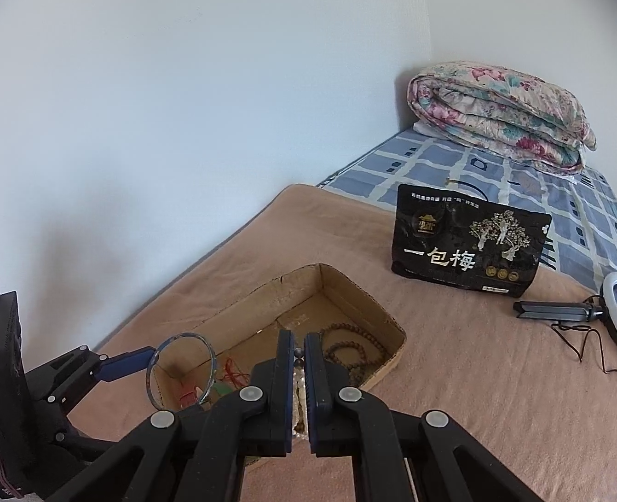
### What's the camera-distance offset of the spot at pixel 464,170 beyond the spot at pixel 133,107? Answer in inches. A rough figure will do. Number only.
16

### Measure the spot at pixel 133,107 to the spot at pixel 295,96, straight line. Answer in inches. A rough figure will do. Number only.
14

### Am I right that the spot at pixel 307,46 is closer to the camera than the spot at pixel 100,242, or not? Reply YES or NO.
NO

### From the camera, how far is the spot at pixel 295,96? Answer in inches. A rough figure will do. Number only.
22

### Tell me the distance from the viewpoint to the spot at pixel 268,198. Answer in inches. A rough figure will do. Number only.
24

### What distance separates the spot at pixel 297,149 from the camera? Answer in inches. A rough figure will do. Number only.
25

